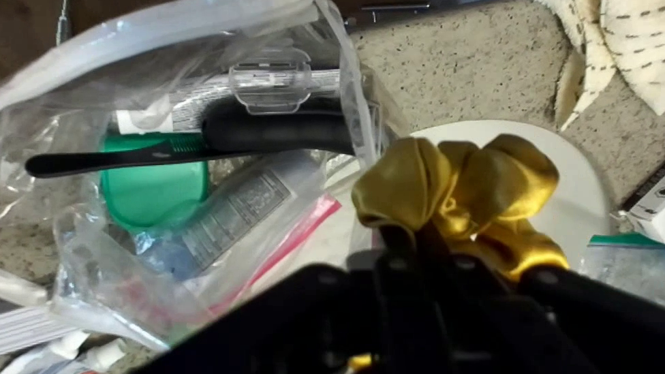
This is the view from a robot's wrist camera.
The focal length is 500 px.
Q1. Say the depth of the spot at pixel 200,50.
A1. 11.3 in.

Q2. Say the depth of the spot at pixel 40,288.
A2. 13.4 in.

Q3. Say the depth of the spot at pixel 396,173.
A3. 6.2 in.

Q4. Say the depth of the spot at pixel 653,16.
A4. 17.2 in.

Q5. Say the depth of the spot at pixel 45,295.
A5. 13.4 in.

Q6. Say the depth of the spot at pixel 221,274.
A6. 14.3 in.

